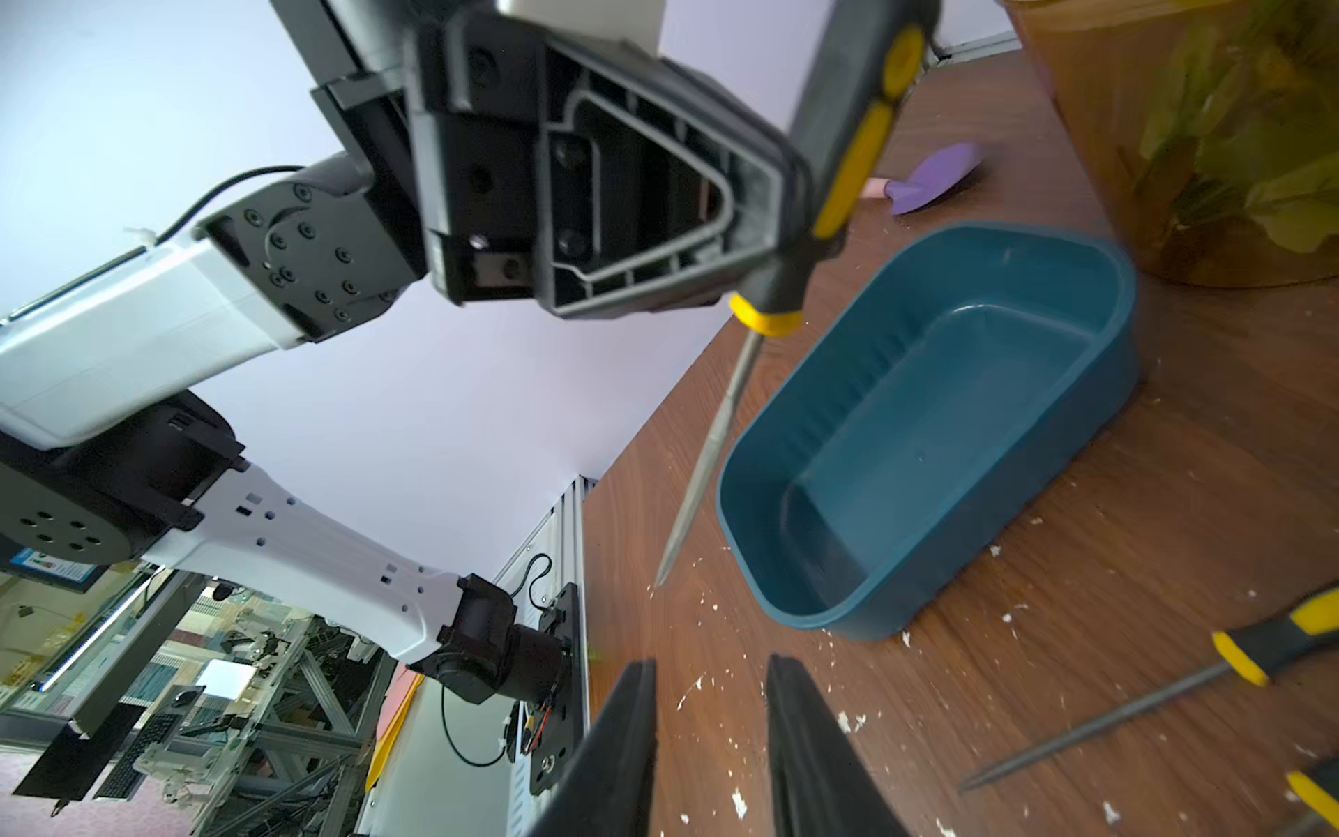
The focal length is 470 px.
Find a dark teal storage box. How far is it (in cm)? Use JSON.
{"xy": [973, 367], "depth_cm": 31.3}
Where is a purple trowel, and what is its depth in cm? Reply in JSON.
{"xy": [950, 164], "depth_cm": 42.8}
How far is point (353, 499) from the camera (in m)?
0.66
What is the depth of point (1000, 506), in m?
0.23
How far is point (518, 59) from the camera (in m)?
0.12
